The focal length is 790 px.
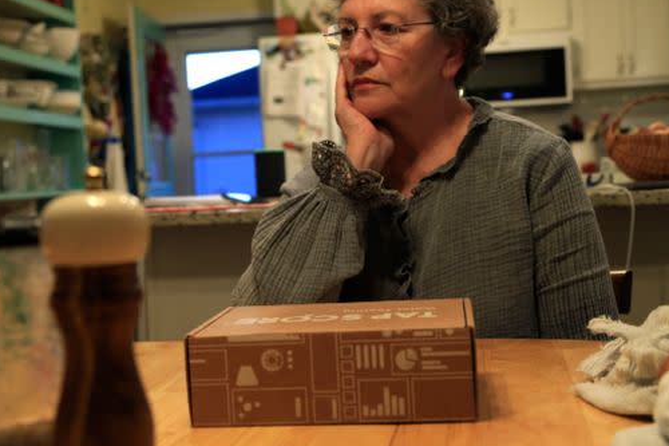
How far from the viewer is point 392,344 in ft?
2.16

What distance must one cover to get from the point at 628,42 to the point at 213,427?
4610 mm

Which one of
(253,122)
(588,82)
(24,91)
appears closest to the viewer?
(24,91)

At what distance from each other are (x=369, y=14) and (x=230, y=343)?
33.2 inches

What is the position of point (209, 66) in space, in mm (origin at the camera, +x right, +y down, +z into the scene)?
(-897, -1123, 5626)

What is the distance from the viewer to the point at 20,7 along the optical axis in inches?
130

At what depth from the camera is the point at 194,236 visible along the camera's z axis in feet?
7.08

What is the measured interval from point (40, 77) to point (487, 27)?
266 centimetres

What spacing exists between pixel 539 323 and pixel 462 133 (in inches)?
14.6

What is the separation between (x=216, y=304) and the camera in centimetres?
216

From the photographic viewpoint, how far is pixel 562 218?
4.20 feet

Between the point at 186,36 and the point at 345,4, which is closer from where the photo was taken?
the point at 345,4

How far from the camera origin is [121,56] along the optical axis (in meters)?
5.06

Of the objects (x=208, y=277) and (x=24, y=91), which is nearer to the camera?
(x=208, y=277)

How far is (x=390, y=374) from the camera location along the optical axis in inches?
26.2

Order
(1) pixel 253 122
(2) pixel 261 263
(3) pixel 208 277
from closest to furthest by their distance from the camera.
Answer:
(2) pixel 261 263 < (3) pixel 208 277 < (1) pixel 253 122

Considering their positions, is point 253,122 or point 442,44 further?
point 253,122

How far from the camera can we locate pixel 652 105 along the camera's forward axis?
4942 mm

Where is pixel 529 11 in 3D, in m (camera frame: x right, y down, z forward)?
(1.19, -1.29, 4.74)

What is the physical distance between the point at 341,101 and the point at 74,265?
1.15 m

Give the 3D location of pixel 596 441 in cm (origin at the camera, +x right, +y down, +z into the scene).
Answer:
(20, 17, 61)

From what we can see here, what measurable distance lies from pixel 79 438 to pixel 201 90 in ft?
18.0

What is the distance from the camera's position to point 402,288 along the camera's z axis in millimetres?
1292
